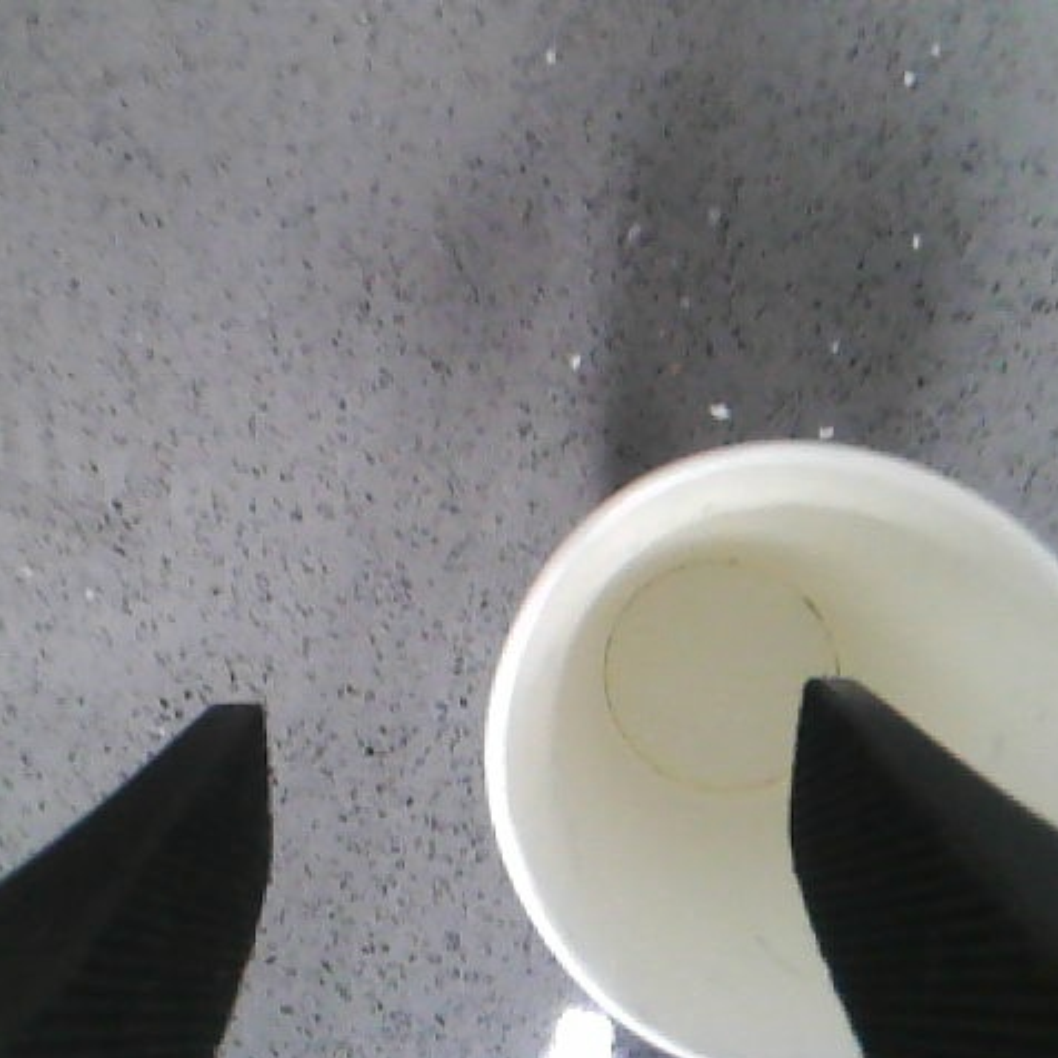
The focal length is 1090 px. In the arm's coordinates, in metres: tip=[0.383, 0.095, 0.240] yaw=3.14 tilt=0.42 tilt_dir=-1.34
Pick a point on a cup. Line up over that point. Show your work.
Cup: at (687, 794)
Where the gripper would land: (546, 704)
Offset right in the image ≈ 0.028 m
Offset up in the image ≈ -0.040 m
Image right, in the arm's axes = (cos(yaw), sin(yaw)) = (cos(3.14), sin(3.14)) = (-1.000, 0.002)
Image up, in the arm's axes = (-sin(yaw), cos(yaw)) = (-0.002, -1.000)
Move = offset right · image right + offset up · image up = 0.028 · (-1.000, 0.002) + (-0.040) · (-0.002, -1.000) = (-0.028, 0.040) m
Goal = tip + move = (0.383, 0.095) + (-0.028, 0.040) = (0.355, 0.135) m
Distance to move = √((-0.028)² + 0.040²) = 0.049 m
Lined up before the move (within 0.02 m)? 0.049 ≥ 0.02, so no
